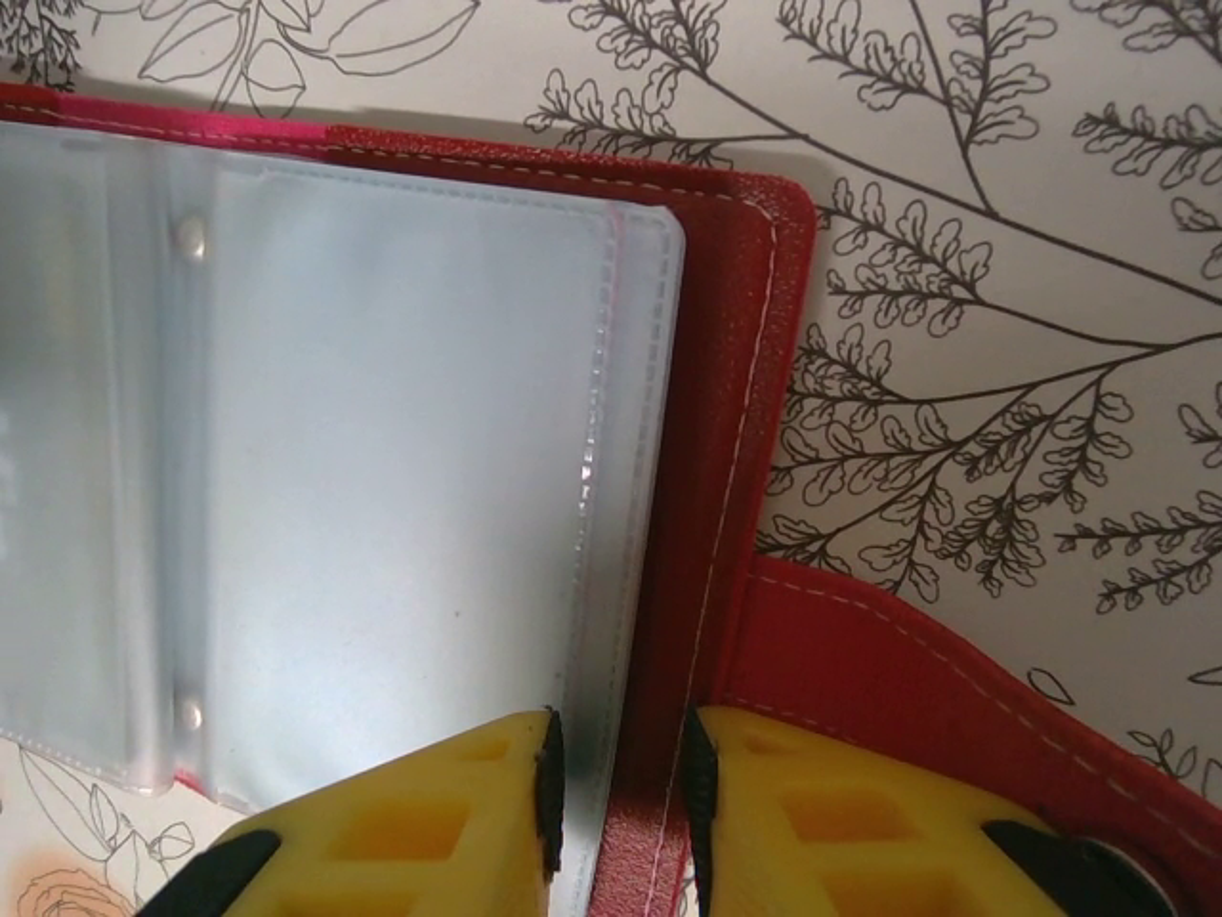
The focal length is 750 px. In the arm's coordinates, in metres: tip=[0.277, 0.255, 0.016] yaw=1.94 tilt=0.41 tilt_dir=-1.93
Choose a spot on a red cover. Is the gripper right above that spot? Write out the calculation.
Red cover: pixel (808, 648)
Going straight down, the gripper lands at: (626, 742)
Gap right in the picture ≈ 0.022 m
Gap up in the picture ≈ 0.014 m
Picture right, in the arm's axes = (cos(yaw), sin(yaw)) = (cos(1.94), sin(1.94)) = (-0.361, 0.933)
Picture up, in the arm's axes = (-sin(yaw), cos(yaw)) = (-0.933, -0.361)
Move = gap right · picture right + gap up · picture up = 0.022 · (-0.361, 0.933) + 0.014 · (-0.933, -0.361) = (-0.021, 0.015) m
Target = tip + move = (0.277, 0.255) + (-0.021, 0.015) = (0.256, 0.270) m
Length of the move = √((-0.021)² + 0.015²) = 0.026 m
Lined up (within 0.02 m)? 0.026 ≥ 0.02, so no
